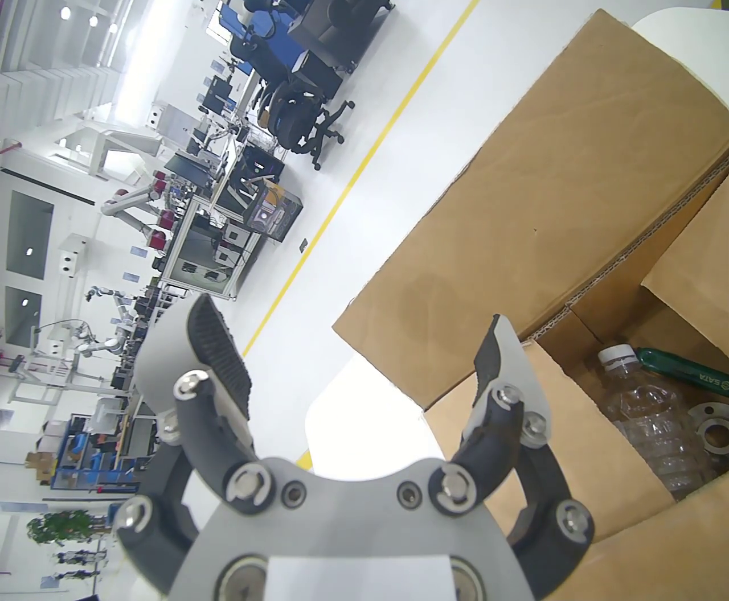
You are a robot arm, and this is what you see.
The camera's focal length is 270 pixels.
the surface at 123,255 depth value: 5.22 m
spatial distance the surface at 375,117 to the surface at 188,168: 1.87 m
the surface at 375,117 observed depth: 2.12 m
